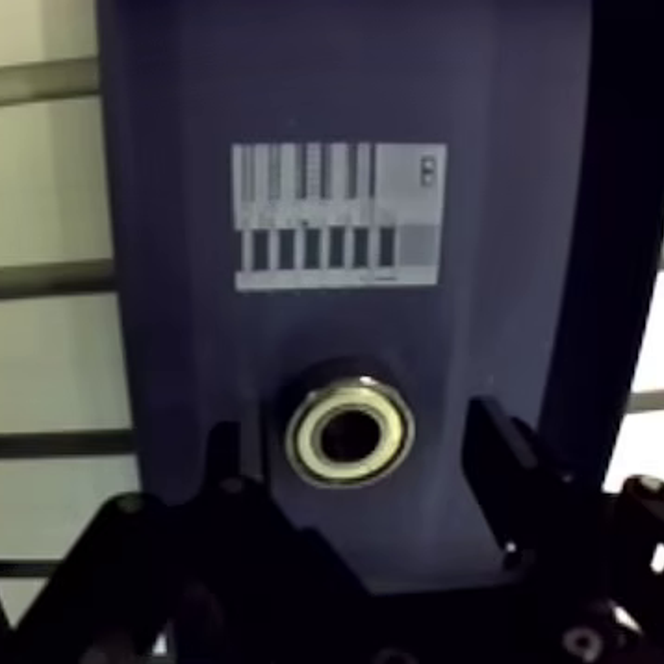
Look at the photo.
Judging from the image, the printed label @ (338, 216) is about 5.0 centimeters long.
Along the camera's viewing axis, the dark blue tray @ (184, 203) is 15.9 centimeters out.
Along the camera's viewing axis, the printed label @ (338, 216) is 16.3 centimeters out.
